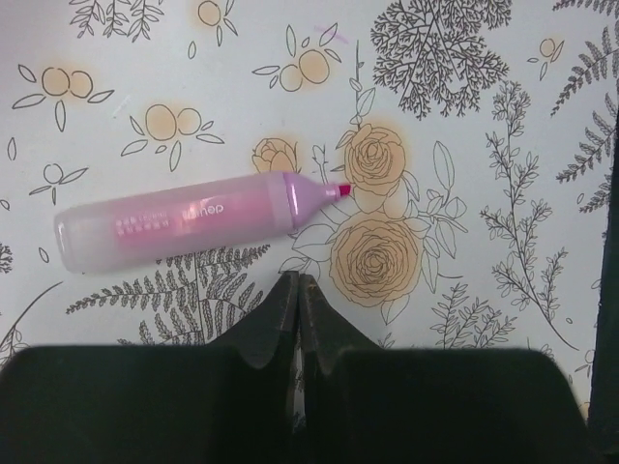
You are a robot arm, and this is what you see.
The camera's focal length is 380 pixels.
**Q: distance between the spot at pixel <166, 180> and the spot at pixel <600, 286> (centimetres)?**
Measured point to point, the spot at pixel <166, 180> and the spot at pixel <600, 286> are 20cm apart.

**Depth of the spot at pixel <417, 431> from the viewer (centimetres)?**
The spot at pixel <417, 431> sits 3cm from the camera.

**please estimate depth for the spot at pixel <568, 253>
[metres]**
The spot at pixel <568, 253> has a depth from the camera of 0.17m.

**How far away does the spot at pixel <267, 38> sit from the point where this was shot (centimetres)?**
The z-distance from the camera to the spot at pixel <267, 38> is 14cm.

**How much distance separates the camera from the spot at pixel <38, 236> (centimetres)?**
The spot at pixel <38, 236> lies at roughly 13cm from the camera.

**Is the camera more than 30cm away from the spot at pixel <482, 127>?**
no

